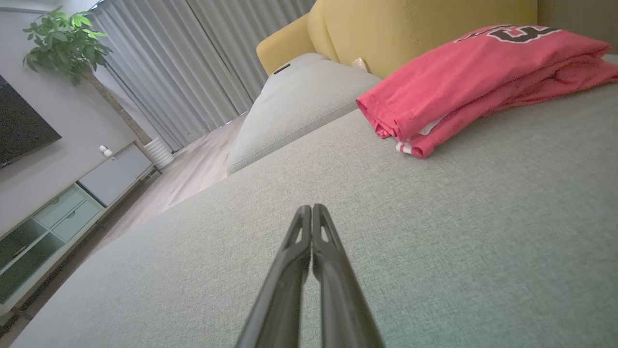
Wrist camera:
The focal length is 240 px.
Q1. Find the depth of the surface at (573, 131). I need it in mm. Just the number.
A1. 184

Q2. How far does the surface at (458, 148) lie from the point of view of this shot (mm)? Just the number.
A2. 225

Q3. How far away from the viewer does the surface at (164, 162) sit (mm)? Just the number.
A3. 3250

